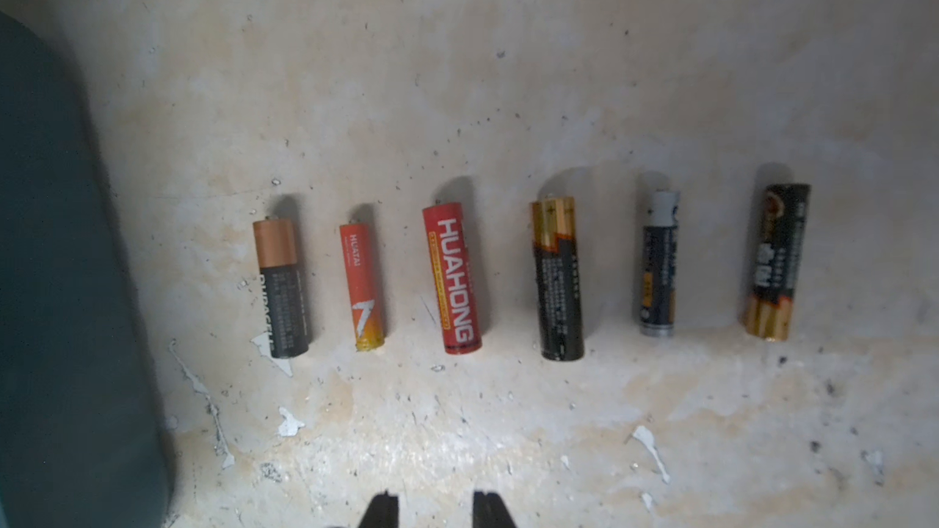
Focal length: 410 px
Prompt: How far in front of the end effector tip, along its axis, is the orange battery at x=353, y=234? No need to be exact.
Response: 7 cm

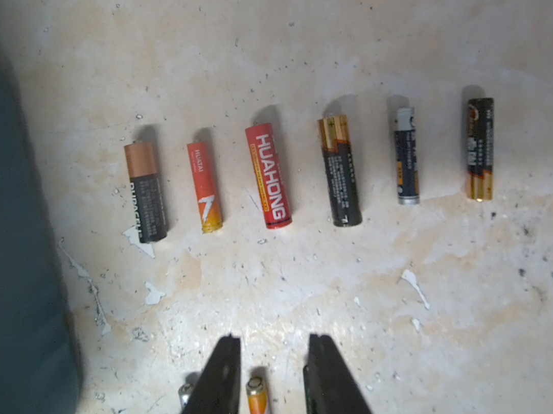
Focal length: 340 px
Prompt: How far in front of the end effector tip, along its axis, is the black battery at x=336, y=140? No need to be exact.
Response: 8 cm

